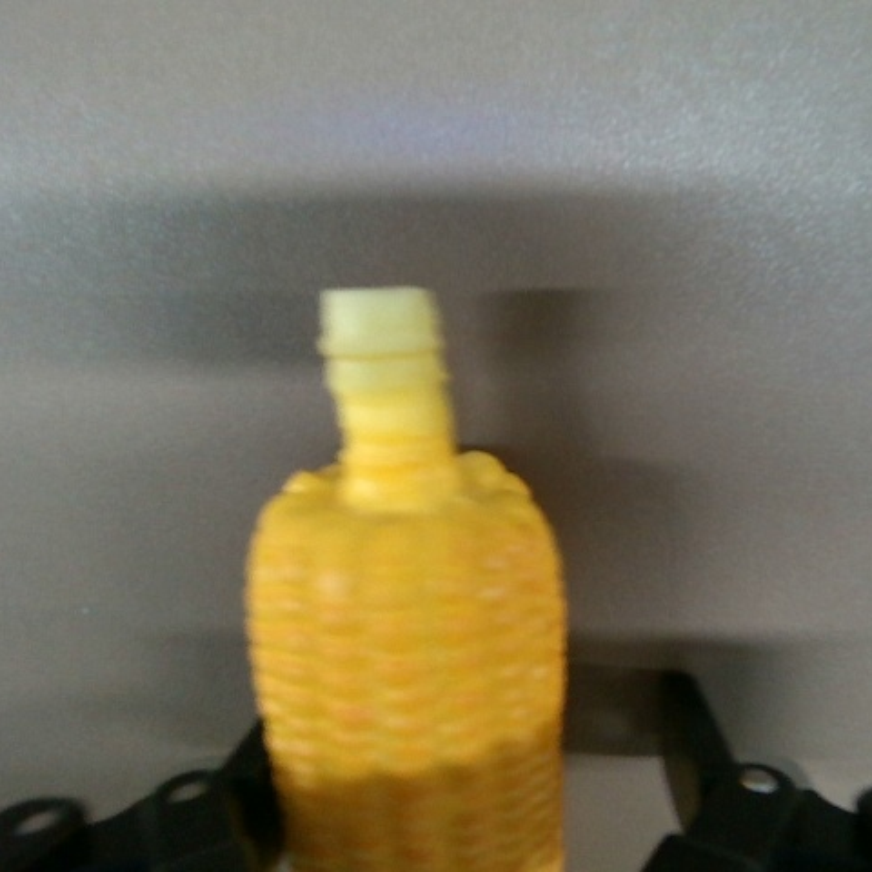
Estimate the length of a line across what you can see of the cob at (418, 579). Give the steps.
True size: about 4.9 cm
Opposite edges: (247, 579), (562, 579)
Size in the image = 562 - 247 = 315 px
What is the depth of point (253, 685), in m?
0.153
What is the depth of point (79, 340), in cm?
13.3
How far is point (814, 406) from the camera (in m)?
0.127
